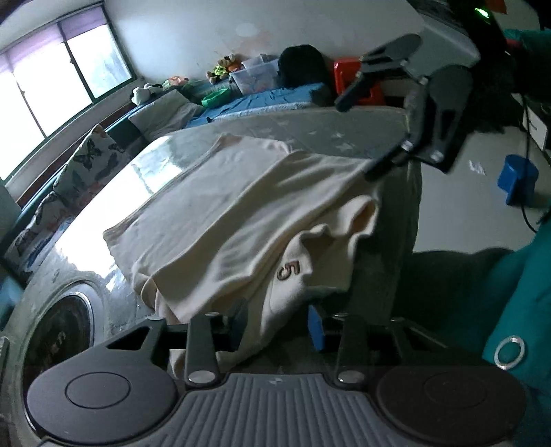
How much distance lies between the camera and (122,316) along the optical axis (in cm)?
22.5

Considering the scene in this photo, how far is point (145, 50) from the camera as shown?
1915 millimetres

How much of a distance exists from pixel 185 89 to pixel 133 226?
232.9 centimetres

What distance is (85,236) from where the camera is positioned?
393 mm

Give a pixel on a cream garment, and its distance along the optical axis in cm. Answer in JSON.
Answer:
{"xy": [220, 220], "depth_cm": 24.5}

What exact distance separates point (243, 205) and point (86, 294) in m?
0.256

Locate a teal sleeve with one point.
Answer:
(499,292)

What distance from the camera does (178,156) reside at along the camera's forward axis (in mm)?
477

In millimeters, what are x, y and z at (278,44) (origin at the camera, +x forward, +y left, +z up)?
(1592, -9, 1594)

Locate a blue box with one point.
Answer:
(517,179)

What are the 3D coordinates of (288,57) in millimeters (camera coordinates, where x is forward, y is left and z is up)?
(1458, -76, 1310)

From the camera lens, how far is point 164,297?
19.3 centimetres

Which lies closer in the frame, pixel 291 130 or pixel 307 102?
pixel 291 130

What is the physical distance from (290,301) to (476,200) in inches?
50.12

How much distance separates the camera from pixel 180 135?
1.922 feet

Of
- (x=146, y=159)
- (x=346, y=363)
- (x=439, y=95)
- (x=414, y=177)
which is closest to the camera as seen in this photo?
(x=346, y=363)

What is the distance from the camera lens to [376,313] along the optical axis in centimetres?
15.9

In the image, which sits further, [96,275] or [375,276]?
[96,275]

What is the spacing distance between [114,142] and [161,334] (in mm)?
2041

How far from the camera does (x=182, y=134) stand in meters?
0.595

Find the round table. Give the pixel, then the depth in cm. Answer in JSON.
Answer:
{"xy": [310, 127], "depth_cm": 38.2}
